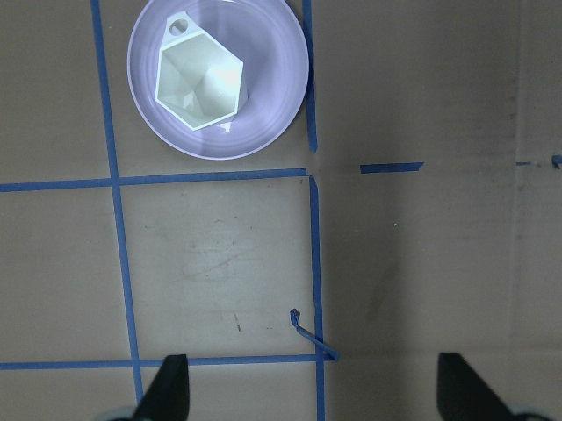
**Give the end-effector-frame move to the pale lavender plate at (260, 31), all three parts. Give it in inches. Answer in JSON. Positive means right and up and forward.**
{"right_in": -1.5, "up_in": 9.0, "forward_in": 12.6}

